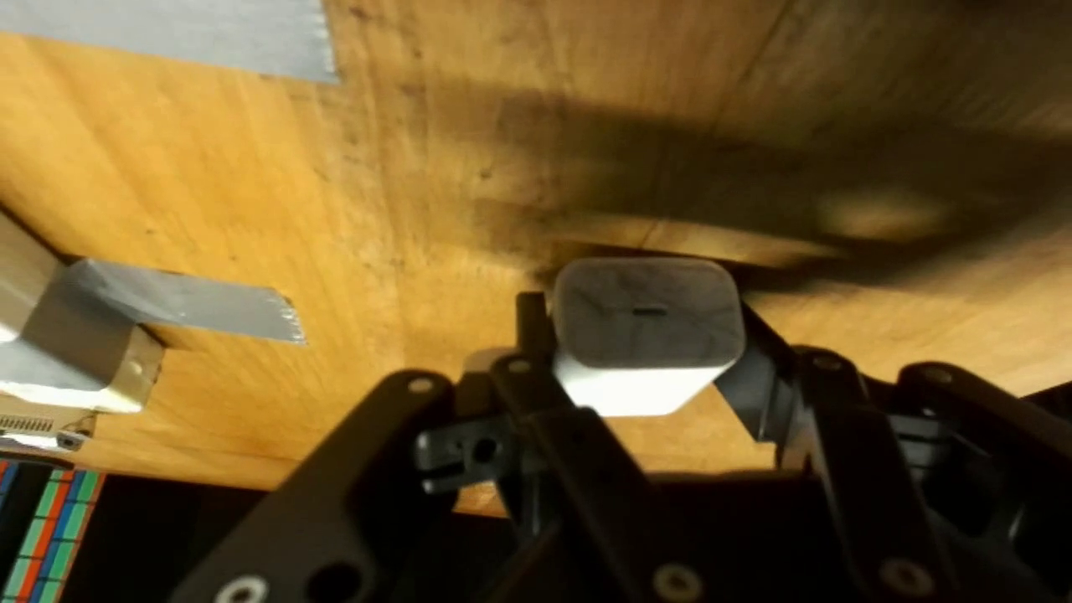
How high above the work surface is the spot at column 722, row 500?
Its height is 64 millimetres.
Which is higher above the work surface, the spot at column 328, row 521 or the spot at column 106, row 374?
The spot at column 328, row 521 is higher.
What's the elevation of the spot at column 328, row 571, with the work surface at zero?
Its height is 79 millimetres.
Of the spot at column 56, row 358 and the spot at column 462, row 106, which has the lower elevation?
The spot at column 462, row 106 is lower.
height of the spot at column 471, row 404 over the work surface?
Its height is 46 millimetres.
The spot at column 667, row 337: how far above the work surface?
It's 23 millimetres up.
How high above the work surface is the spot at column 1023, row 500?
It's 57 millimetres up.
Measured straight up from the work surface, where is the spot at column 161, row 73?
Its height is 0 millimetres.
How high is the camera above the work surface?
It's 80 millimetres up.
